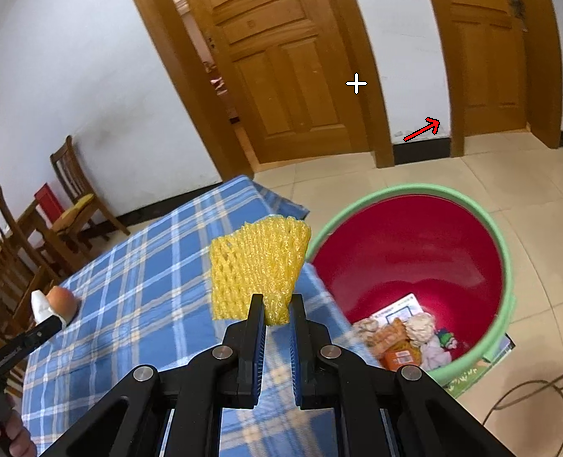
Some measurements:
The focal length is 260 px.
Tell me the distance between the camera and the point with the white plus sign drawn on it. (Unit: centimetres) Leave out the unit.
120
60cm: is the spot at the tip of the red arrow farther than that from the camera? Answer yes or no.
Yes
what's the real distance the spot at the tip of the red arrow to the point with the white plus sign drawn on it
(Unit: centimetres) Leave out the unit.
48
